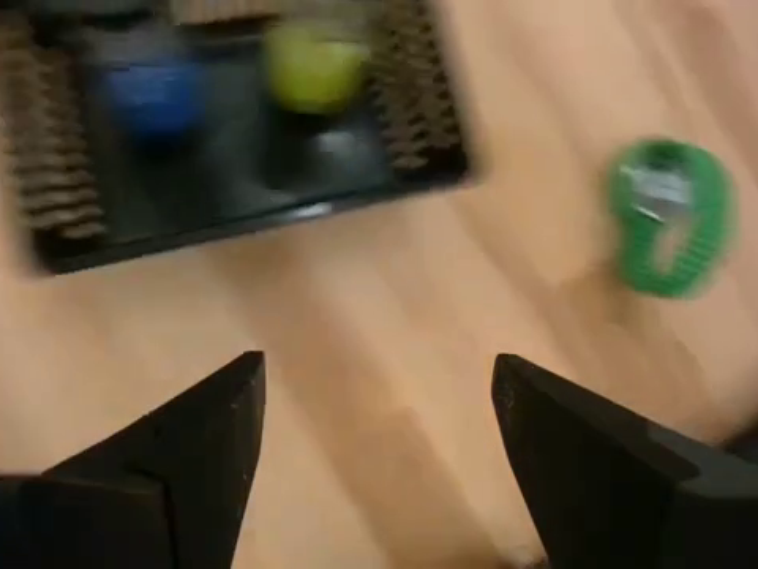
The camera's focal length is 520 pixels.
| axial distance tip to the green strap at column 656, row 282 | 0.12 m |
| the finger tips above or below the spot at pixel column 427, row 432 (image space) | Above |
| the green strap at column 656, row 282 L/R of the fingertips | Right |
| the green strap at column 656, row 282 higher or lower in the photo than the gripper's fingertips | Higher |
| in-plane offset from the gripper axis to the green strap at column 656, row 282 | Right: 0.13 m; down: 0.02 m |
